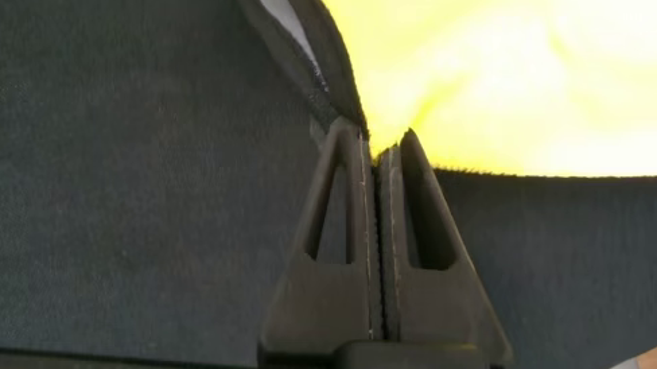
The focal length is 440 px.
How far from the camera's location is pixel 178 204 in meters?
0.261

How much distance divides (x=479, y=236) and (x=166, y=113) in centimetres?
21.9

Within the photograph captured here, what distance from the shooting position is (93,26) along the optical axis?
0.250m

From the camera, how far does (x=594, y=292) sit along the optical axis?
316mm

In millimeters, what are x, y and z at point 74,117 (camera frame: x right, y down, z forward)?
(-148, -39, 249)

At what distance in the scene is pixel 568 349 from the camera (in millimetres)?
314

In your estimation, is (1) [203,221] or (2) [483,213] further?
(2) [483,213]

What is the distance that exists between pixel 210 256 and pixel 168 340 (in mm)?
55

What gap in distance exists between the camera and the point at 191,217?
10.36 inches

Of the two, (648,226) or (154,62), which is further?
(648,226)

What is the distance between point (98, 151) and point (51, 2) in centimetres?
9.1

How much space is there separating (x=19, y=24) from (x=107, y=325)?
0.596 ft

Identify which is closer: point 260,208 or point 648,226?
point 260,208

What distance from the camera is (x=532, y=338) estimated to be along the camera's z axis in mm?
308

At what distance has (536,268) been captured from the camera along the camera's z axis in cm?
30.7

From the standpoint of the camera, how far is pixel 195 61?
0.856ft

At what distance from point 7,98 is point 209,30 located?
4.79 inches

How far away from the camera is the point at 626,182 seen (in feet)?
1.041

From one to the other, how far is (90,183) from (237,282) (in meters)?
0.104

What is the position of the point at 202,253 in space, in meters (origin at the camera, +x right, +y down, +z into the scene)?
(-0.077, 0.042, 0.265)

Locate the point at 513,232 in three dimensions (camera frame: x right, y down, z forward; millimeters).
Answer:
(128, 33, 303)
